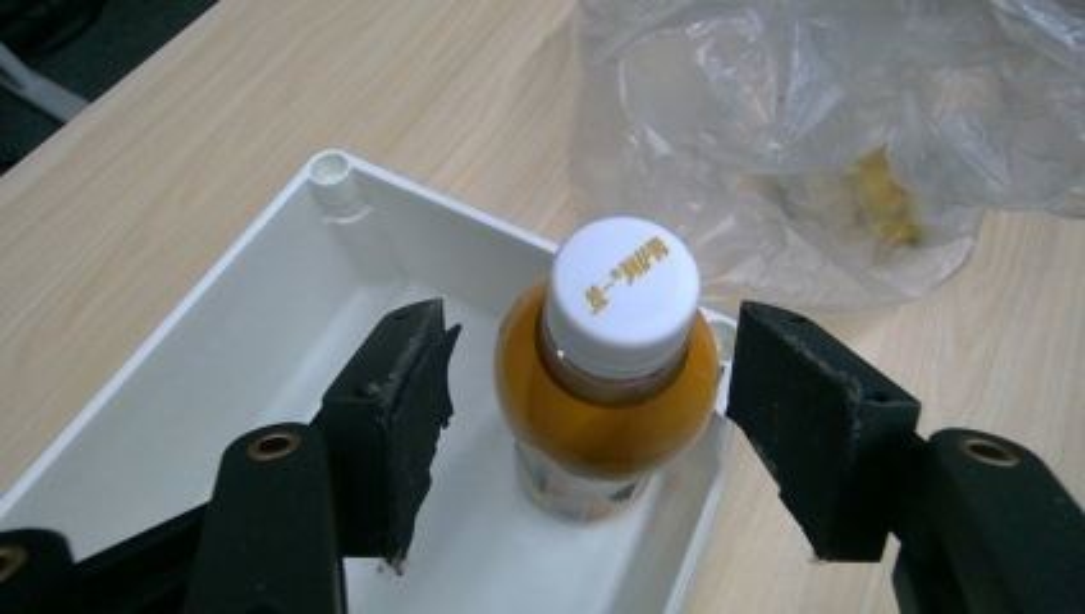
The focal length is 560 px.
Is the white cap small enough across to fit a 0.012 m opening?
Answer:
No
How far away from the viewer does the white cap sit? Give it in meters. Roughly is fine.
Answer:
0.10 m
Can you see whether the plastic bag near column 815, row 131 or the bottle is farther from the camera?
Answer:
The plastic bag
